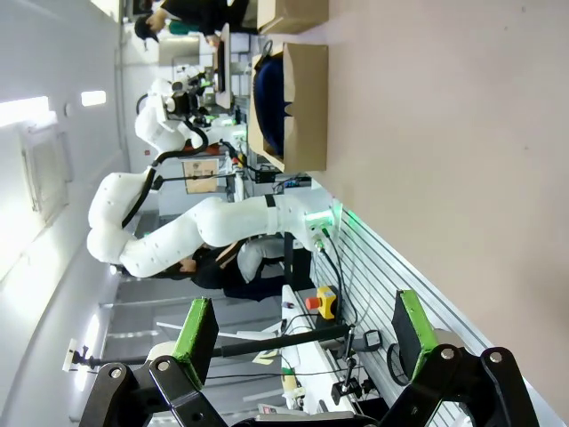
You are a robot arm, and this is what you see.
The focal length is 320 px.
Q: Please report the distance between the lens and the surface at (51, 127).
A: ~239.9 cm.
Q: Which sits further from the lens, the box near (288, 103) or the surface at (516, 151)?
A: The box near (288, 103).
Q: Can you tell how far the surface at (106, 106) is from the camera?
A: ~418.3 cm.
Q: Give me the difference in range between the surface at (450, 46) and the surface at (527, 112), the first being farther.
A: ~6.7 cm.
